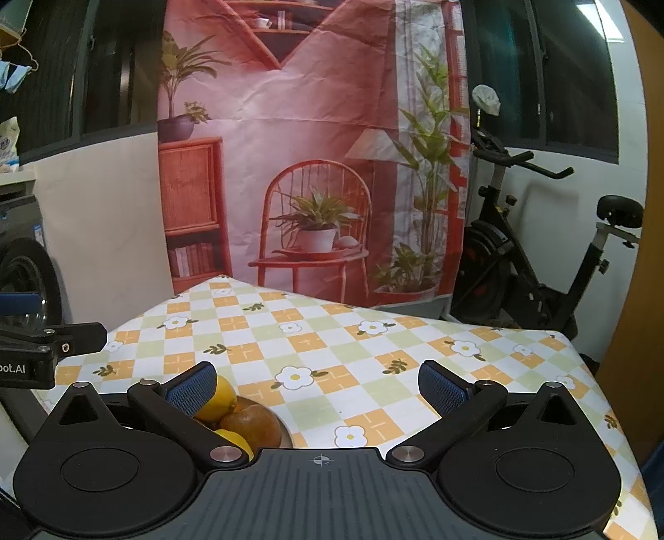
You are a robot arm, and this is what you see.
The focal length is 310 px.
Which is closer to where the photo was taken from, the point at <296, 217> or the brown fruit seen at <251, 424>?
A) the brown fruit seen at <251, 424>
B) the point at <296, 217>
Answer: A
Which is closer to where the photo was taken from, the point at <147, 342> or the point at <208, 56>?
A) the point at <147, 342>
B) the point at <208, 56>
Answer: A
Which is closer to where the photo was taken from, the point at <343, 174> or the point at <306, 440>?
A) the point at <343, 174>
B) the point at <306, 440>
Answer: B
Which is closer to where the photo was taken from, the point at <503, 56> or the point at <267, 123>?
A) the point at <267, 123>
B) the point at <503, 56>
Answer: A
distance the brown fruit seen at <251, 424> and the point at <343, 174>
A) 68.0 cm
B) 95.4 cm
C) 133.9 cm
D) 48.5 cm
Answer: B
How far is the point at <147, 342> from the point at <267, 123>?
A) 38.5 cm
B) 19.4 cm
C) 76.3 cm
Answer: C
